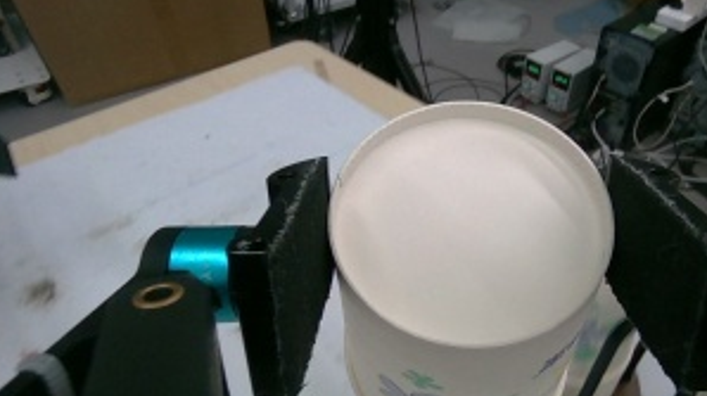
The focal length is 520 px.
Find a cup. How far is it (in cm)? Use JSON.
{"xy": [470, 209], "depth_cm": 10.0}
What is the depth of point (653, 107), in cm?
160.4
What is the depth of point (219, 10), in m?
1.773
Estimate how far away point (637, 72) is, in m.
1.445
